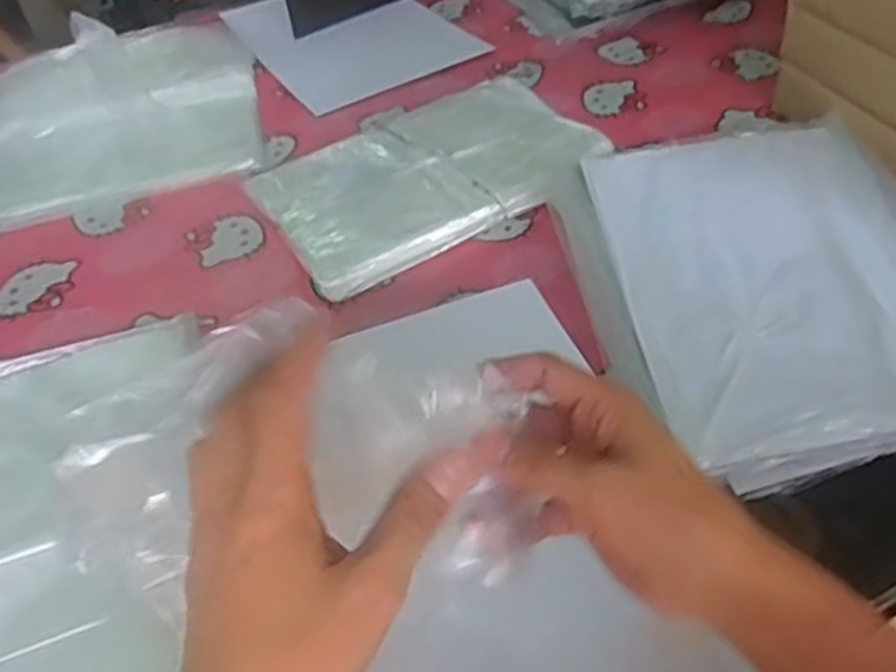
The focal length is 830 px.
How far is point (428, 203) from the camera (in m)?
0.826
